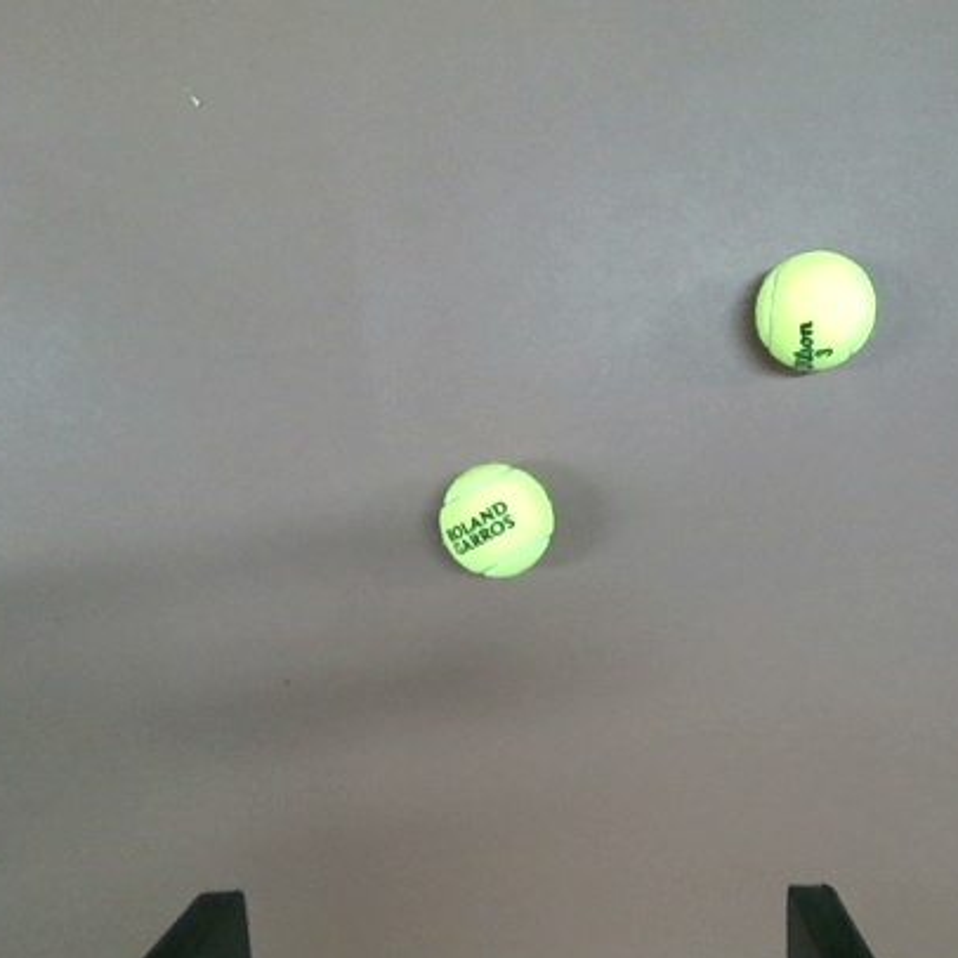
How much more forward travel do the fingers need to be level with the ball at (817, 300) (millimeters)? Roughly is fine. around 364 millimetres
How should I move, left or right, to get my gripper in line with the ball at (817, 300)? right
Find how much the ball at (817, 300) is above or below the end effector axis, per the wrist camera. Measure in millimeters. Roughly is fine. 169 millimetres up
